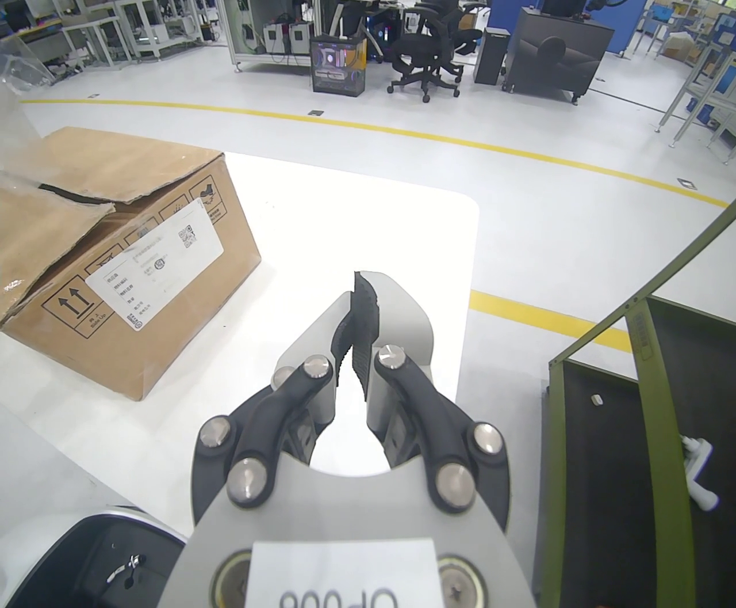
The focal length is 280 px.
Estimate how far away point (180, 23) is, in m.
3.678
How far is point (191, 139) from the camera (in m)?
2.030
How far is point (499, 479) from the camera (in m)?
0.063
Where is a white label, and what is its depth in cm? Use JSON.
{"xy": [144, 277], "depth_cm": 26.3}
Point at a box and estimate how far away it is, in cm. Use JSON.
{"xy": [118, 208], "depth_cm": 24.1}
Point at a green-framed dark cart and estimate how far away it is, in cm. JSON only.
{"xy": [624, 535], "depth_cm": 58.3}
